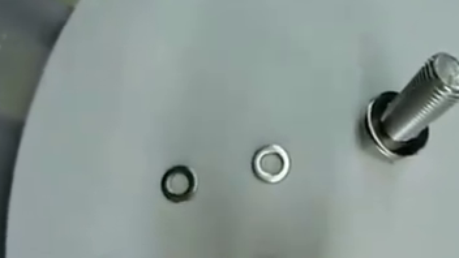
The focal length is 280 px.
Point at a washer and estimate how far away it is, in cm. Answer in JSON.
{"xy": [273, 150], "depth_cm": 14.1}
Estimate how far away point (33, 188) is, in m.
0.139
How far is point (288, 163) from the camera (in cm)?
13.9
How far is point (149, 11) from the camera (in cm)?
17.4
